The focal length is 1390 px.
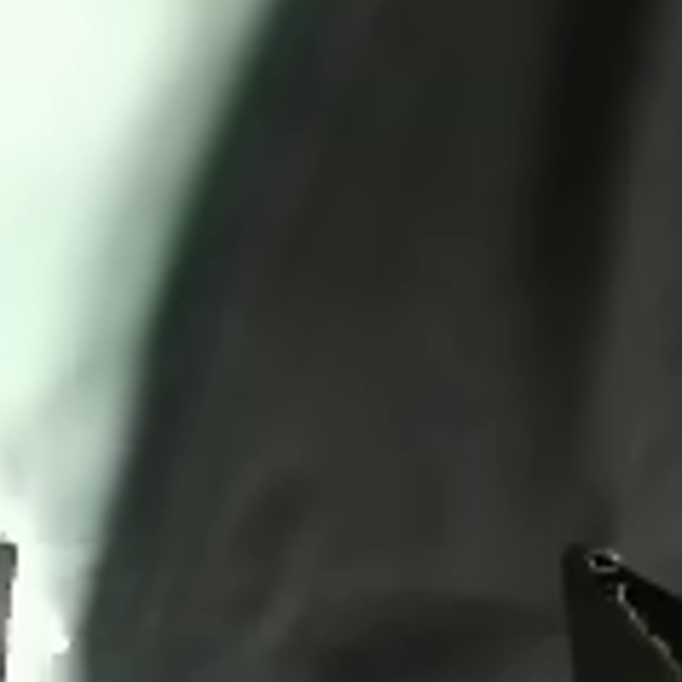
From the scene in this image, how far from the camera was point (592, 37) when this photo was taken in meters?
0.221

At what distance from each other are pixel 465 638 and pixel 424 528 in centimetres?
4.7

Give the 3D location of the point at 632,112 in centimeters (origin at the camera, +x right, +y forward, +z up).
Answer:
(5.0, 24.0, 3.9)

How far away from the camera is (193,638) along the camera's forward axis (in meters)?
0.229

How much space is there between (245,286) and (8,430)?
3.9cm

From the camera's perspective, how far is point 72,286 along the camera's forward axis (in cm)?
17.2

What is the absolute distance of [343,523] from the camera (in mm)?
243

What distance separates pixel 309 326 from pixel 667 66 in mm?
82

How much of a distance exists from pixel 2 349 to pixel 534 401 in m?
0.126

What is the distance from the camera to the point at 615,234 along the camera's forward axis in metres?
0.257

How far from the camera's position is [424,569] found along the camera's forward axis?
27.1cm

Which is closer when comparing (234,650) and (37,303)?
(37,303)

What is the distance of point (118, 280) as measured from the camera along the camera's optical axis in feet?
0.582

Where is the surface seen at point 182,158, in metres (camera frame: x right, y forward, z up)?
(-0.020, 0.174, 0.023)

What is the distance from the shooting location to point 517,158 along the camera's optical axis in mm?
224

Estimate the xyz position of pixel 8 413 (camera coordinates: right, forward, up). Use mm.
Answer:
(-42, 175, -9)

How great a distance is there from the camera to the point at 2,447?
0.583 feet

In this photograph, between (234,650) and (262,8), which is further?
(234,650)

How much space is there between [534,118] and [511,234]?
0.069 ft
